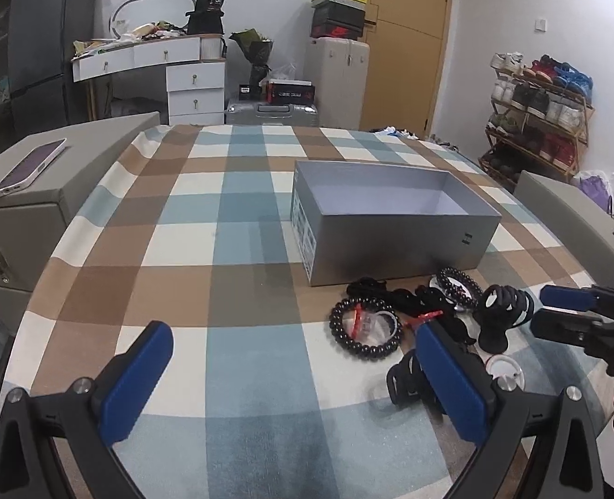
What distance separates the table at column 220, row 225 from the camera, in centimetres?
27.1 cm.
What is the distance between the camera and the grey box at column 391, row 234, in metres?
0.203 m.
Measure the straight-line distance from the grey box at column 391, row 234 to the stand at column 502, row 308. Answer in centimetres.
10.1 cm.
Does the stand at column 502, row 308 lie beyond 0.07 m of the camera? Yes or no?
Yes.
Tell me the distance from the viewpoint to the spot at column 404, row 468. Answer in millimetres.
115 mm.
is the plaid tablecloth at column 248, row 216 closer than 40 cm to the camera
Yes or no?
Yes.
